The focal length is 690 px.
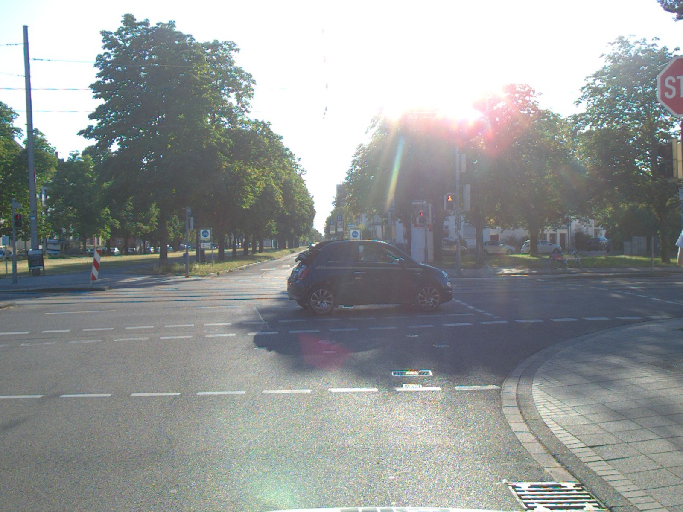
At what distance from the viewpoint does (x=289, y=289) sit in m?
13.8

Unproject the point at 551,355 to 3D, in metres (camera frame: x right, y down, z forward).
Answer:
(2.82, 1.28, 9.21)

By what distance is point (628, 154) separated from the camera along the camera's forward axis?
33700mm

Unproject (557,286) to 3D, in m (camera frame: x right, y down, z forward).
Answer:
(6.31, 0.85, 20.01)

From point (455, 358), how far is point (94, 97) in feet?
115

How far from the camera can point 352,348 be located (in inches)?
396

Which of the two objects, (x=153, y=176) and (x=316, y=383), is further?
(x=153, y=176)

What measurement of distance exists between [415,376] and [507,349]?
251 cm

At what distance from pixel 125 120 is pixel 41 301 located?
19.5 metres

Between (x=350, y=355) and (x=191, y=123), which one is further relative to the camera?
(x=191, y=123)

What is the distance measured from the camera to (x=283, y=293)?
45.4ft

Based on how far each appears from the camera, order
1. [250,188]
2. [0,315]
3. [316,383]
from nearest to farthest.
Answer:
[316,383] → [0,315] → [250,188]

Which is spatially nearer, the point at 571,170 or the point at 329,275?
the point at 329,275

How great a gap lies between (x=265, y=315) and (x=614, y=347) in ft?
23.7

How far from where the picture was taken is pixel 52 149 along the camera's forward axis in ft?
233

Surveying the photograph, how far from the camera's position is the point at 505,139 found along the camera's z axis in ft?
106

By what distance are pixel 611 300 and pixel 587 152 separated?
24.9m

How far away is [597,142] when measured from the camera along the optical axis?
3739 centimetres

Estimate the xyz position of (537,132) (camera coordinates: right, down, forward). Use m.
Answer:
(10.48, -6.31, 36.64)

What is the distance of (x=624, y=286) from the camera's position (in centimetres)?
1909

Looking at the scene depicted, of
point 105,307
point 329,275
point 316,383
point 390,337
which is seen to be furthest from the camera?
point 105,307

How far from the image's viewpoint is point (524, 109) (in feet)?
112

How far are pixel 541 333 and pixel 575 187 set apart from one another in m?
25.1
